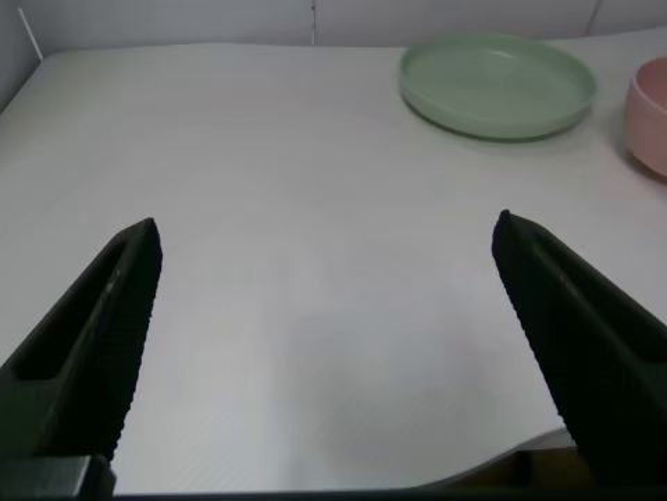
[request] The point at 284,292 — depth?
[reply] 32.4 centimeters.
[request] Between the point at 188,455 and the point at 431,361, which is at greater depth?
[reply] The point at 431,361.
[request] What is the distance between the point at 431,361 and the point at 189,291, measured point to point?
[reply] 17.4 centimeters.
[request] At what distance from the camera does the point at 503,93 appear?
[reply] 52.4 centimeters.
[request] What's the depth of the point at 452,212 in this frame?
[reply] 39.0 centimeters.
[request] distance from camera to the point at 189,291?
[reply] 32.0 centimeters.
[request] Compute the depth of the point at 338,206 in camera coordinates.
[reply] 39.0 centimeters.
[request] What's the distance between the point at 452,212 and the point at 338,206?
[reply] 9.6 centimeters.
